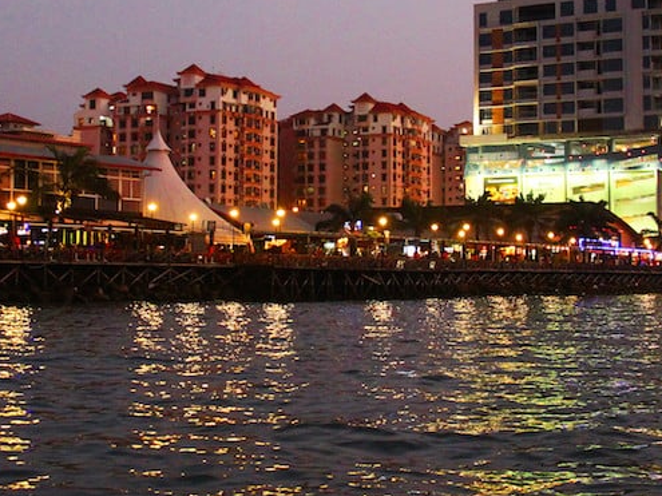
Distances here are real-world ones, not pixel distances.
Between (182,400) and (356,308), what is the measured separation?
1829 inches

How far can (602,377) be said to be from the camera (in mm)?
32788

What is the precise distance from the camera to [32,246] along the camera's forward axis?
72615 millimetres

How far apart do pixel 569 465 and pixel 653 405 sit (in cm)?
833

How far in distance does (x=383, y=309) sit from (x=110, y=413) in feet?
157

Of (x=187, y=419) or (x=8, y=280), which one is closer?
(x=187, y=419)

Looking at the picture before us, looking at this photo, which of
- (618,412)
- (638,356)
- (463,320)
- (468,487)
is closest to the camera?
(468,487)

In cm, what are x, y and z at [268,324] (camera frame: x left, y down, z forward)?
(270, 326, 5260)

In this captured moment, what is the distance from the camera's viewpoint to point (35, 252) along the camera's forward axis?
68.2 meters

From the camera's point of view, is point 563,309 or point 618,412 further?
point 563,309

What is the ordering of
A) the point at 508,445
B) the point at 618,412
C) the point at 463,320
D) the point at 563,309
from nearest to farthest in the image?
1. the point at 508,445
2. the point at 618,412
3. the point at 463,320
4. the point at 563,309

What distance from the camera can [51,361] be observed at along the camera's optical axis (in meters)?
33.0

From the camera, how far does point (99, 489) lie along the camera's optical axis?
16.3 metres

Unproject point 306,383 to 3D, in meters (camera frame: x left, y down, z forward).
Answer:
(0.58, 3.24, 29.63)

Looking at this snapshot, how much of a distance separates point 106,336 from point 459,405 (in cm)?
2014

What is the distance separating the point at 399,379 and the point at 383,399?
14.0 ft

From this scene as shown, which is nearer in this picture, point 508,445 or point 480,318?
point 508,445

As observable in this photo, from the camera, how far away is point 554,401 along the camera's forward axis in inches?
1063

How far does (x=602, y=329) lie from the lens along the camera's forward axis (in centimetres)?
5562

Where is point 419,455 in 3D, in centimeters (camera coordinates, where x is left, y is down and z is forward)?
(-139, 328, 1964)

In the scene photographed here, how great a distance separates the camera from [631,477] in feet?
59.8

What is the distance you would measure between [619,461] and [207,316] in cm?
3970

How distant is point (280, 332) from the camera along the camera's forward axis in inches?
1872
